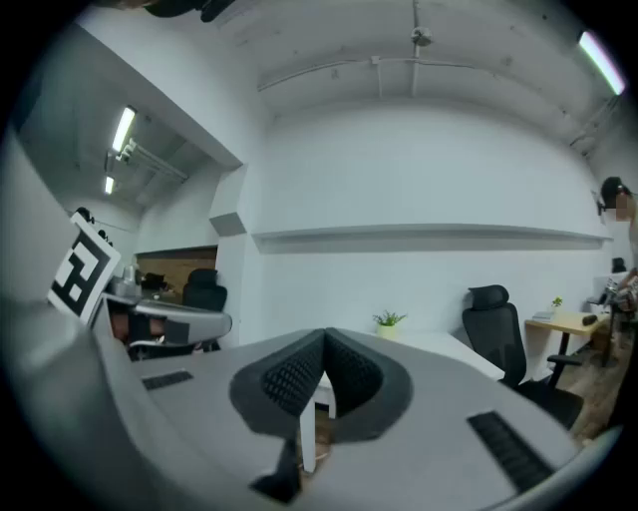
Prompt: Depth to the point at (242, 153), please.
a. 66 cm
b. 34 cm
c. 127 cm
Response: c.

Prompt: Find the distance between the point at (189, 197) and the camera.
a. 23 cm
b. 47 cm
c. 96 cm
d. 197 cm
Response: d.

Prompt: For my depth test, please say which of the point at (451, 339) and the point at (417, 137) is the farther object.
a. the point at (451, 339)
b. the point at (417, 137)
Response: b.

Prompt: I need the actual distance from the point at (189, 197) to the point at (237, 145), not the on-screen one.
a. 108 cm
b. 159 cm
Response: b.

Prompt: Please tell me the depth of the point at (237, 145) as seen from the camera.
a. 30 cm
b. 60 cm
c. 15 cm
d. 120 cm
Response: d.

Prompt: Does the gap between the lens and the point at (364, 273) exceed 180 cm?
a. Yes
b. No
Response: b.

